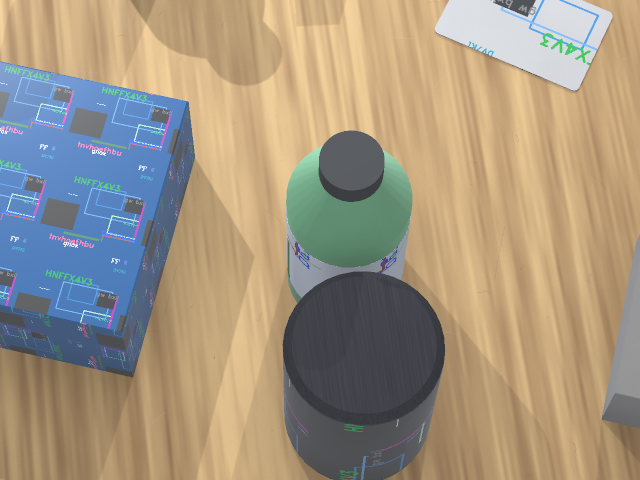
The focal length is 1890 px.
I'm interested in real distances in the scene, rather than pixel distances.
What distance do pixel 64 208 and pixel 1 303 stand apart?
0.187 ft

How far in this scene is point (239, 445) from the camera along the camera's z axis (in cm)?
95.1

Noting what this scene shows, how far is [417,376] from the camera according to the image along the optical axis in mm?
850

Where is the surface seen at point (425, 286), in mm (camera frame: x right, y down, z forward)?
(55, 24, 985)

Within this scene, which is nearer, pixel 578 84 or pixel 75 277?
pixel 75 277

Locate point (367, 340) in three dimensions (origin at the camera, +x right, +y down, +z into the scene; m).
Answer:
(0.022, 0.046, 0.856)

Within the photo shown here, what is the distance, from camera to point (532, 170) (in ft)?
3.315

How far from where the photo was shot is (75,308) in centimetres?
90.5

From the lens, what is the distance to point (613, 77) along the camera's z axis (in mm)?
1032

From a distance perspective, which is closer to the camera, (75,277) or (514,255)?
(75,277)

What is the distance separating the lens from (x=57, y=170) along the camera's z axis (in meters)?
0.932

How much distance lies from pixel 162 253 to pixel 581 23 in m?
0.269

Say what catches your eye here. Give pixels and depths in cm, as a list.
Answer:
- bottle (346, 212): 87.1 cm

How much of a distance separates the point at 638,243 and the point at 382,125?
152 millimetres

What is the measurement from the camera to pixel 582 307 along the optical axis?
98.1 centimetres

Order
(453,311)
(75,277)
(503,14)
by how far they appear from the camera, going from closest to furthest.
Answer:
1. (75,277)
2. (453,311)
3. (503,14)

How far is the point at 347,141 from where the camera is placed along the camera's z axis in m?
0.861

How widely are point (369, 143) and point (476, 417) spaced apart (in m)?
0.175
